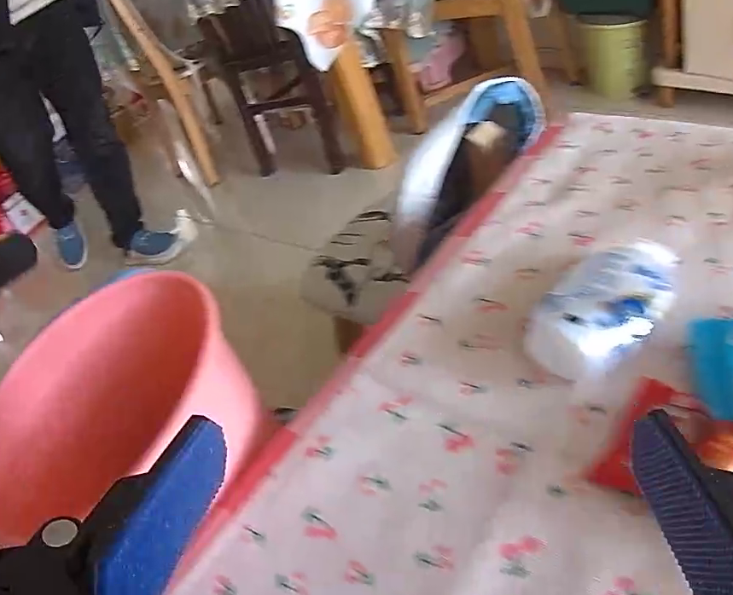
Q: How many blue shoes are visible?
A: There are two blue shoes.
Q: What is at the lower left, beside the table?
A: A pink plastic bin
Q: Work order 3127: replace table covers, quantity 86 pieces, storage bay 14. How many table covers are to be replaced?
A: The work order calls for 86 pieces.
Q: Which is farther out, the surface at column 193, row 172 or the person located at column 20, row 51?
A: It's the surface at column 193, row 172.
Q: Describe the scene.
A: A gripper with blue-padded jaws is held over a table covered in a white cloth with a small red and green print and a red edge. A white and blue package and some red and bright blue items lie on the table, with a pink container beside it. Behind are wooden furniture, a green bin and someone standing in dark trousers.
